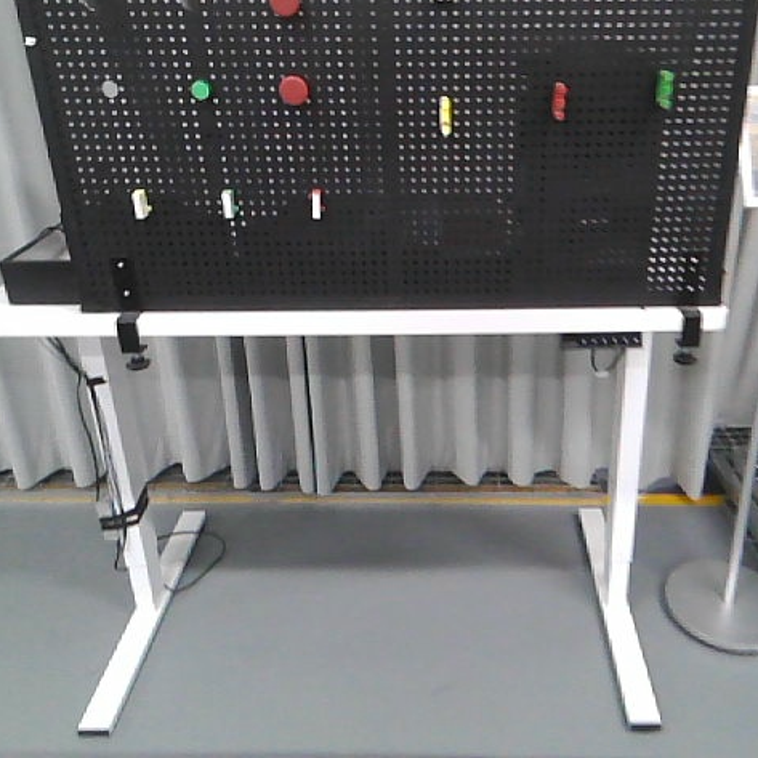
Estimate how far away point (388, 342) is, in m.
2.096
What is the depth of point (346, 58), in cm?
108.1
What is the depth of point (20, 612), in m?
1.830
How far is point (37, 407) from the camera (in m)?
2.199
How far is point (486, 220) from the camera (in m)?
1.187
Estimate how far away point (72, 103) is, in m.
1.109
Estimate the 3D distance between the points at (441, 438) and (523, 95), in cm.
127.2
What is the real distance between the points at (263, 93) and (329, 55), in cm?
10.9
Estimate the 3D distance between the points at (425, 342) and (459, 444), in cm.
30.1
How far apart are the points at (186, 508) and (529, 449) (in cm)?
97.6
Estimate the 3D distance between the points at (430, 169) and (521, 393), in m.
1.038
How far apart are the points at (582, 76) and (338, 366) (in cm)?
120.6
